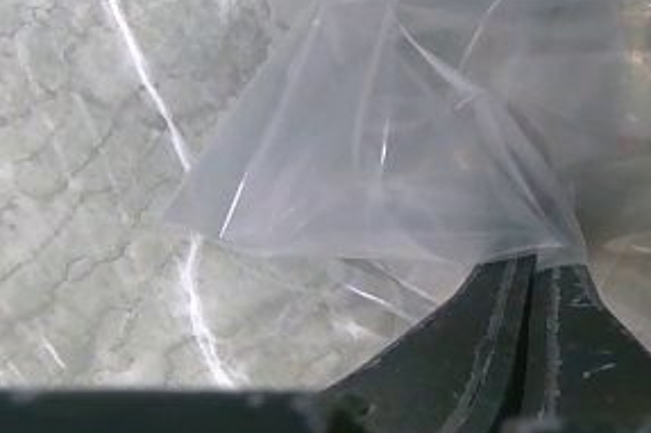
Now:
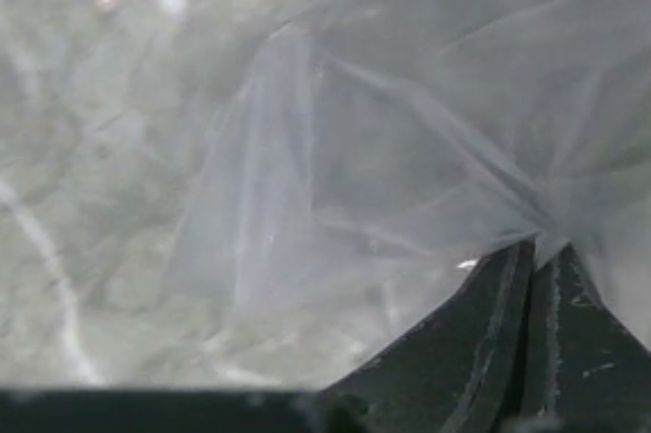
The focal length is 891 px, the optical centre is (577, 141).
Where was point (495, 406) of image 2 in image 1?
on the gripper
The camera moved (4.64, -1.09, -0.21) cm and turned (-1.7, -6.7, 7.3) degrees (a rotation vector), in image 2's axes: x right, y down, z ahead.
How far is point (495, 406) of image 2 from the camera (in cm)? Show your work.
Same point in image 1: it moves with the camera, so can't triangulate
Depth ≈ 7.8 cm
